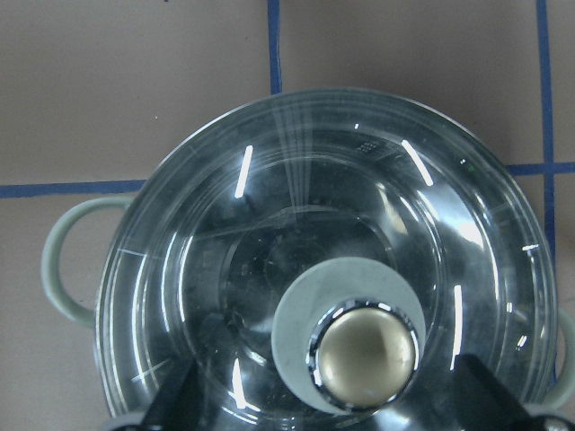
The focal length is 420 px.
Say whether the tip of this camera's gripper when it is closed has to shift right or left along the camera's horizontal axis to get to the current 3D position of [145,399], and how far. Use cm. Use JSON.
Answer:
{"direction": "left", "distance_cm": 8.7}

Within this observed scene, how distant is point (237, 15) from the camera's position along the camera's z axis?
33.7 cm

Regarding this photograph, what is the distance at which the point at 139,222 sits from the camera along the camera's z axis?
0.700 feet

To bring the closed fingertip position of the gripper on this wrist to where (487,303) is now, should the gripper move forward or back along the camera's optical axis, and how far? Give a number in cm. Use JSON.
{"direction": "forward", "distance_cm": 6.9}

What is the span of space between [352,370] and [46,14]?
0.350 metres

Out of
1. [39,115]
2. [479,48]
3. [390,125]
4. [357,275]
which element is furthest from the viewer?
[479,48]

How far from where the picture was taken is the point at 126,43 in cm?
33.0

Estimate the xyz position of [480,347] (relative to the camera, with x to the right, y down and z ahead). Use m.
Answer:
(0.105, 0.074, 0.231)

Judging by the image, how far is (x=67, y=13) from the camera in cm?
32.6

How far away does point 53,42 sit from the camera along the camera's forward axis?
0.326 meters

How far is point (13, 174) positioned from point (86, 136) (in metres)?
0.064

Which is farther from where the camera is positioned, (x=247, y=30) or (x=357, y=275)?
(x=247, y=30)

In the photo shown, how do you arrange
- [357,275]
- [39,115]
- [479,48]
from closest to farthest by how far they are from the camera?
[357,275]
[39,115]
[479,48]

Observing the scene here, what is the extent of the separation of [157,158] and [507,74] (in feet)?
0.998

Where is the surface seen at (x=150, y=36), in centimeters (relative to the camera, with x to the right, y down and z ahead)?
(-11.3, -14.3, 33.2)

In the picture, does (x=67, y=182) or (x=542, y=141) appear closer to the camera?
(x=67, y=182)

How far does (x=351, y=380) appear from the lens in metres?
0.148

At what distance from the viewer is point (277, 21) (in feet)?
1.115

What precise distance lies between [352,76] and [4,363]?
366mm

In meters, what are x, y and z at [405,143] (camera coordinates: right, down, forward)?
(0.061, -0.038, 0.221)

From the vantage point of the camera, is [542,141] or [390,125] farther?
[542,141]

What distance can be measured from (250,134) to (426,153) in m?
0.094

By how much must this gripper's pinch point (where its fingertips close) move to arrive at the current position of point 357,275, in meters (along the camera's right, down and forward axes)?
(0.015, -0.034, 0.009)

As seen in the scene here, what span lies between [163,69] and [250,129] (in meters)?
0.161

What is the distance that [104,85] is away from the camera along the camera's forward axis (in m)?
0.330

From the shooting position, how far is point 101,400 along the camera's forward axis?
0.337 m

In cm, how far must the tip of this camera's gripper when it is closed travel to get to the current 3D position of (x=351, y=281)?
3.5
